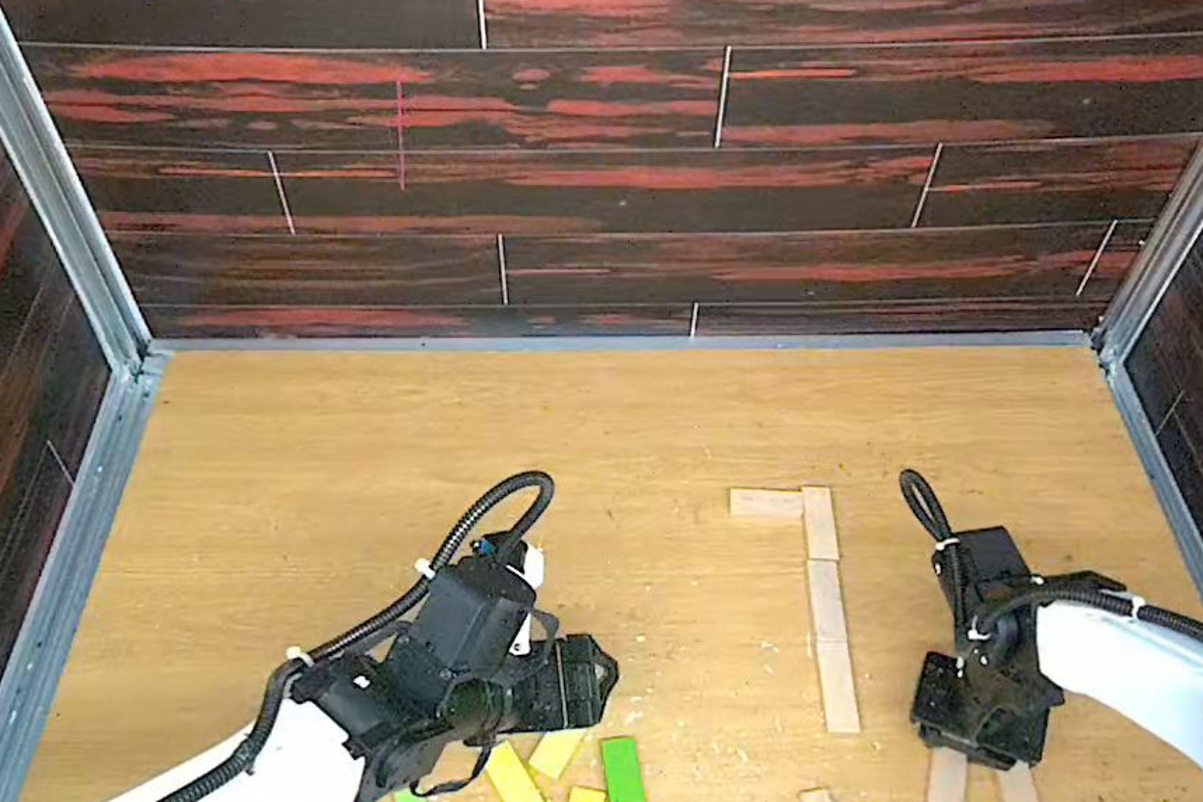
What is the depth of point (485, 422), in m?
1.154
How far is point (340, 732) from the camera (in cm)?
57.4
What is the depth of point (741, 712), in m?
0.935
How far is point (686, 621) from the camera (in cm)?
98.6
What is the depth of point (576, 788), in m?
0.877
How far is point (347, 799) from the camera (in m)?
0.568
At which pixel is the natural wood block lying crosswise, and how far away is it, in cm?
(746, 502), 106.0 cm
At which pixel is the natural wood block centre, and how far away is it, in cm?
(832, 624), 98.1 cm
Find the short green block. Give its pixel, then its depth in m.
(623, 755), 0.900 m
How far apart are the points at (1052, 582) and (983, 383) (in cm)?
53.1
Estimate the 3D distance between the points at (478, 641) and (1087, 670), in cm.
39.4
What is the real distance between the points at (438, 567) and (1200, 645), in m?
0.438
